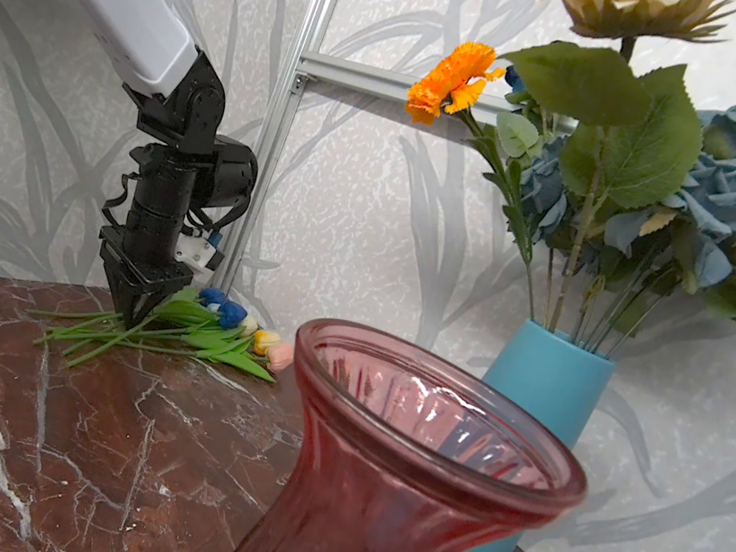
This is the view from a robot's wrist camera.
Find the depth of pixel <731, 243>. Report lengths in mm. Return JSON. -> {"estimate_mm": 466}
How far off is pixel <460, 387> from whoever took this picture, in mm? Return JSON. -> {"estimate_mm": 222}
Of pixel <329, 433> and pixel <17, 421>, which lies nearer to the camera? Return JSON. -> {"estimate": "pixel <329, 433>"}
